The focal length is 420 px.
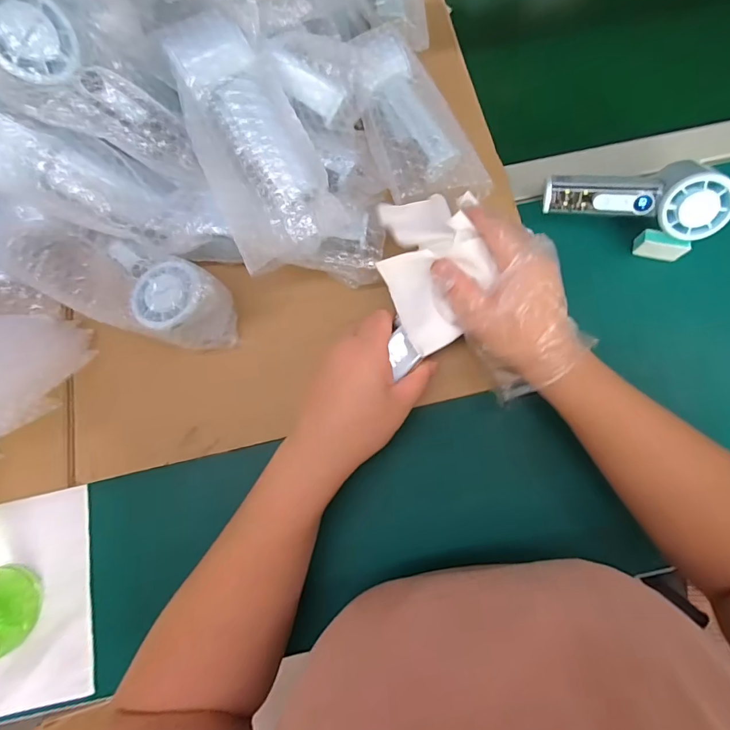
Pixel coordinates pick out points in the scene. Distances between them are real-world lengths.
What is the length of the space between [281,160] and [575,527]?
0.385 metres

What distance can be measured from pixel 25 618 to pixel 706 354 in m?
1.008

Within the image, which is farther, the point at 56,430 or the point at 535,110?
the point at 535,110

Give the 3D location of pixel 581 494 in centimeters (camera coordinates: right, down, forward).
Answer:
(19.4, 11.2, 36.4)

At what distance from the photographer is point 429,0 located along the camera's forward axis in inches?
16.92

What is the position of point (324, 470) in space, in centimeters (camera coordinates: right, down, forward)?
(-2.5, 7.1, 30.7)

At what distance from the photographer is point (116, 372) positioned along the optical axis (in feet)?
1.411

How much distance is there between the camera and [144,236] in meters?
0.346

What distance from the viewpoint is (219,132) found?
30.6 cm

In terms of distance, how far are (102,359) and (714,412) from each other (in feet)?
3.231

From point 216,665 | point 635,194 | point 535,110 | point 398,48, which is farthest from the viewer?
point 535,110

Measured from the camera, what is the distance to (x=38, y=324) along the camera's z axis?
380 millimetres

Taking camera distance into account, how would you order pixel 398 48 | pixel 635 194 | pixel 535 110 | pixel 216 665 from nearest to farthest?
pixel 216 665
pixel 635 194
pixel 398 48
pixel 535 110

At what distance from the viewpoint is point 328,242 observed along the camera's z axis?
1.194 feet

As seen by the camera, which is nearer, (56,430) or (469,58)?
(56,430)

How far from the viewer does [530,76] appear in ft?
3.761

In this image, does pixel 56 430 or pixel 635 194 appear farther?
pixel 56 430

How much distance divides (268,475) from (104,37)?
337mm

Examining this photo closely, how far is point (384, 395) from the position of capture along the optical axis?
0.310 metres

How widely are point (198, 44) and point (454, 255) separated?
24.6 centimetres

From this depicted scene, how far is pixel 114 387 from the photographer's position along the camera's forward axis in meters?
0.429

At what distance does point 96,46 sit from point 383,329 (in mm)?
288

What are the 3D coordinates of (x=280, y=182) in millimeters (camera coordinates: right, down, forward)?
(-59, -135, 300)
